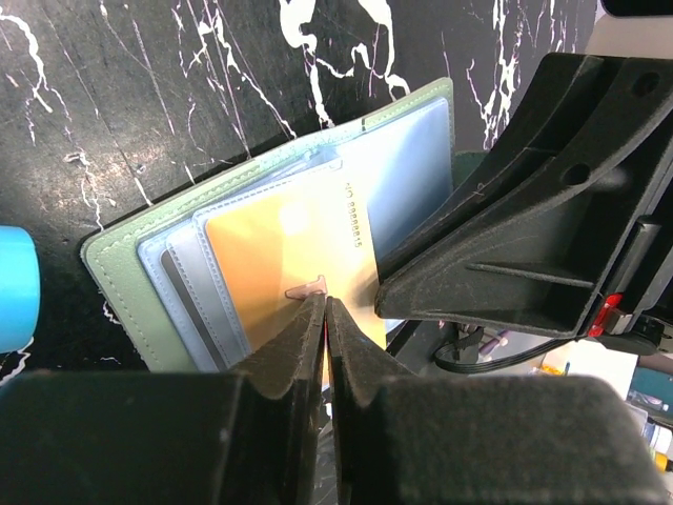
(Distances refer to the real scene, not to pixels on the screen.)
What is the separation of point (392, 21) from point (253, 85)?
0.275 ft

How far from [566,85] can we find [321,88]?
0.303 ft

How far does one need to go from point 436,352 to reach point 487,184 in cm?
18.8

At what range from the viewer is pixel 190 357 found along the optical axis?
5.20 inches

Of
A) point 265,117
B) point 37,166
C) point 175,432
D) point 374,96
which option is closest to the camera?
point 175,432

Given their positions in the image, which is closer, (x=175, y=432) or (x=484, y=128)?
(x=175, y=432)

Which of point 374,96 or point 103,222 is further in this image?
point 374,96

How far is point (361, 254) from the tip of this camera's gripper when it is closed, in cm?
2.3

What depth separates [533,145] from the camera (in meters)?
0.158

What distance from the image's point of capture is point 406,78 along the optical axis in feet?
0.642

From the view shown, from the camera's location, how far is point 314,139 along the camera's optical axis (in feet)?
0.482

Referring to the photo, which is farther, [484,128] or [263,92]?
[484,128]

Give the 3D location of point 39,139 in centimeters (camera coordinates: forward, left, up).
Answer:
(9.2, 6.5, 2.6)

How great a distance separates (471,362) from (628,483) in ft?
1.252

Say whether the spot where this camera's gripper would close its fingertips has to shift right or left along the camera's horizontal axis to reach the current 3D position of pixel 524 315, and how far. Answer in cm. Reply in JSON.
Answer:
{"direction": "right", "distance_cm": 8.1}

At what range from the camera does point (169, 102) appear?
113mm

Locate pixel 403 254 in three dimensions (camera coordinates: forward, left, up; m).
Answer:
(0.160, -0.029, 0.001)

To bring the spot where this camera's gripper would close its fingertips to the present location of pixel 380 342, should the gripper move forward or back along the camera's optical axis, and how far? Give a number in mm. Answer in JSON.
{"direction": "forward", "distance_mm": 27}

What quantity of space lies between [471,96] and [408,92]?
76mm

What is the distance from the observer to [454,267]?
0.486 ft

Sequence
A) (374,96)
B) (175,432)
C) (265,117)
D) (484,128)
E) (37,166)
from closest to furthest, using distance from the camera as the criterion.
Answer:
(175,432) → (37,166) → (265,117) → (374,96) → (484,128)

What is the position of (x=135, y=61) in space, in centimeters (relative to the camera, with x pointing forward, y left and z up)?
(10.3, 4.9, 4.9)

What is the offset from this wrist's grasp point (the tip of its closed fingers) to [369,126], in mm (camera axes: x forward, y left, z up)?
(9, -18, 68)

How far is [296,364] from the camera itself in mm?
83

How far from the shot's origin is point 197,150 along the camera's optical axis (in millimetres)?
122

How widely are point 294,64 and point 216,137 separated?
0.135 ft

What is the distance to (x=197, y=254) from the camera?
0.121 metres
